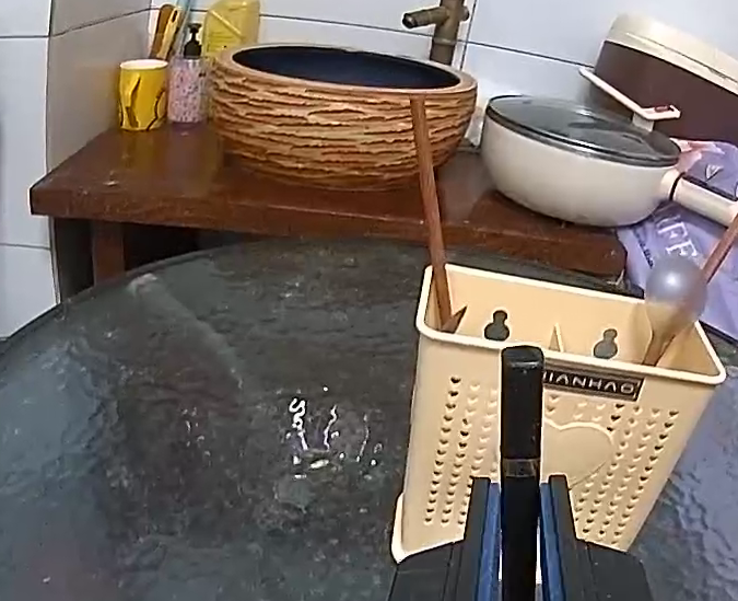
deeper of the spot at column 487, row 322 and the spot at column 138, row 18 - The spot at column 138, row 18.
depth separation the spot at column 89, row 585 to the spot at column 36, row 382 - 14.3 cm.
the spot at column 89, row 585 distance from the spot at column 138, row 18 - 101.2 cm.
viewer distance to the spot at column 401, row 544 - 36.1 cm.
